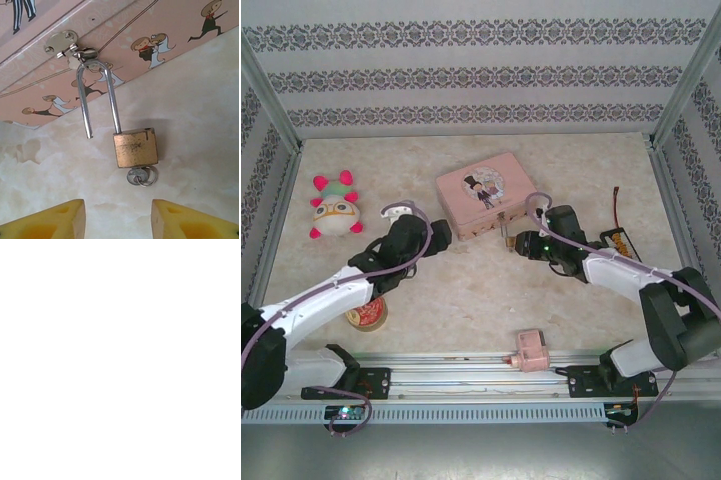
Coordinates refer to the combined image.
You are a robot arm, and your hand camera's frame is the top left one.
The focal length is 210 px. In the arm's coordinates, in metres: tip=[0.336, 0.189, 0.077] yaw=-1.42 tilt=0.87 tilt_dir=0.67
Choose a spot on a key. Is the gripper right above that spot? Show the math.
Key: pixel (137, 175)
Going straight down, the gripper lands at: (165, 202)
Error right in the picture ~ -0.020 m
Error up in the picture ~ 0.020 m
Picture right, in the arm's axes = (cos(yaw), sin(yaw)) = (cos(-1.42), sin(-1.42)) = (0.150, -0.989)
Picture up, in the arm's axes = (-sin(yaw), cos(yaw)) = (0.989, 0.150)
Move = error right * picture right + error up * picture up = -0.020 * (0.150, -0.989) + 0.020 * (0.989, 0.150) = (0.017, 0.023) m
Goal = tip + move = (0.336, 0.189) + (0.017, 0.023) = (0.353, 0.212) m
Length of the move = sqrt(0.017**2 + 0.023**2) = 0.029 m
Lined up (within 0.02 m)? 0.029 >= 0.02, so no
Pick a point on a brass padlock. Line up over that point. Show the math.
Brass padlock: pixel (136, 148)
Going straight down, the gripper lands at: (165, 202)
Error right in the picture ~ -0.010 m
Error up in the picture ~ 0.037 m
Picture right, in the arm's axes = (cos(yaw), sin(yaw)) = (cos(-1.42), sin(-1.42)) = (0.150, -0.989)
Picture up, in the arm's axes = (-sin(yaw), cos(yaw)) = (0.989, 0.150)
Move = error right * picture right + error up * picture up = -0.010 * (0.150, -0.989) + 0.037 * (0.989, 0.150) = (0.035, 0.015) m
Goal = tip + move = (0.336, 0.189) + (0.035, 0.015) = (0.371, 0.204) m
Length of the move = sqrt(0.035**2 + 0.015**2) = 0.038 m
Lined up already (within 0.02 m)? 0.038 >= 0.02, so no
